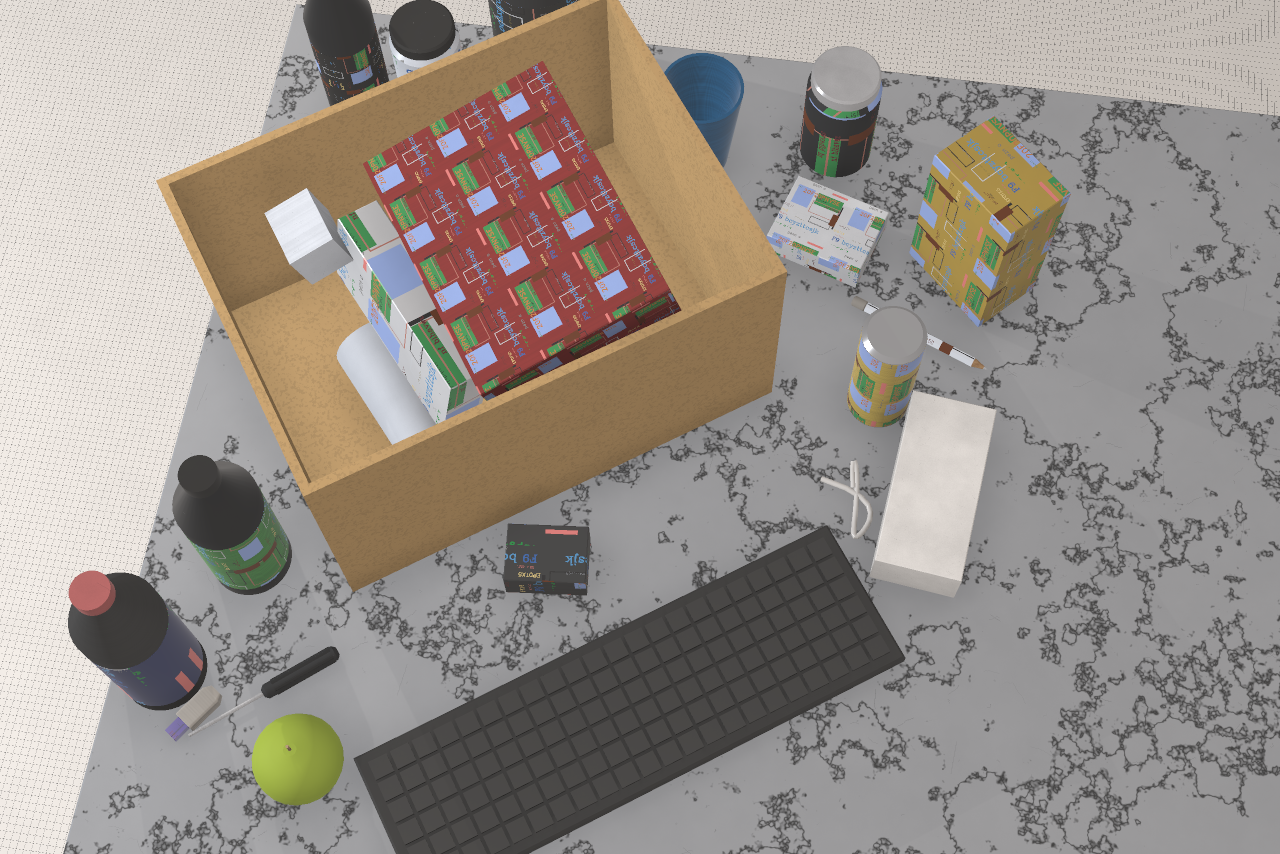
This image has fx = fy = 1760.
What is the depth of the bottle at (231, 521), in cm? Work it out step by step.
Physical size: about 6.5 cm
Endpoints: (194, 547), (265, 499)
Apparent size = sqrt((265 - 194)^2 + (547 - 499)^2) = 86 px
Depth = focal length * physical size / apparent size = 1760 * 6.5 / 86 = 133.0 cm
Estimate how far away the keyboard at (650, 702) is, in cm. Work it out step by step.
Physical size: about 43.3 cm
Endpoints: (386, 832), (868, 595)
Apparent size = sqrt((868 - 386)^2 + (832 - 595)^2) = 537 px
Depth = focal length * physical size / apparent size = 1760 * 43.3 / 537 = 141.9 cm
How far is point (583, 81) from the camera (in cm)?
153.3
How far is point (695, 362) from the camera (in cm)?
140.5
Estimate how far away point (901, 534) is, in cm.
144.0
